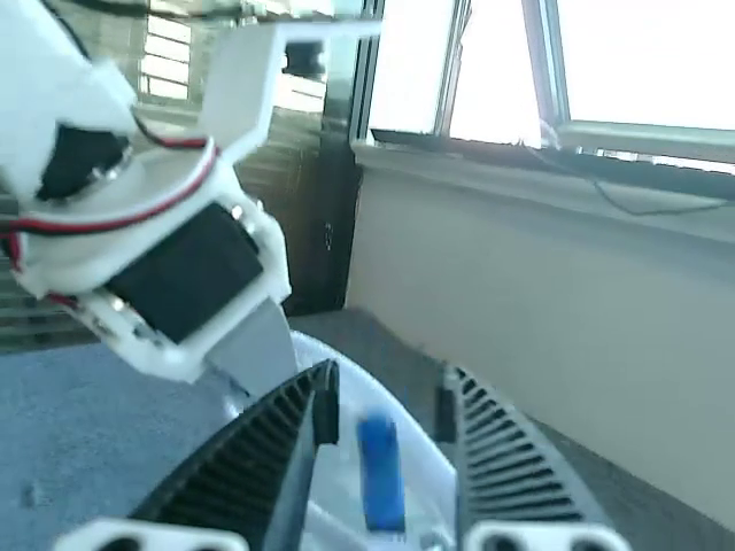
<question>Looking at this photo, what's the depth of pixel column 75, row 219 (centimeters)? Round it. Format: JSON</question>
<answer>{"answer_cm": 11}</answer>
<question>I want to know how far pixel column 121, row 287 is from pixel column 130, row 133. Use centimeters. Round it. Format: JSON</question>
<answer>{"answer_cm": 4}</answer>
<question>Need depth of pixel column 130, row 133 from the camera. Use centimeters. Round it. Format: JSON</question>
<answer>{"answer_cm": 12}</answer>
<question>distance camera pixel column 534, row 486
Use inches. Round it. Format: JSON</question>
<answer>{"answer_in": 3}</answer>
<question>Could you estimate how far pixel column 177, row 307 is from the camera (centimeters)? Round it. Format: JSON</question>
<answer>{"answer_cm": 13}</answer>
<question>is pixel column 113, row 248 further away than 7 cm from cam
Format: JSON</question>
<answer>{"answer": true}</answer>
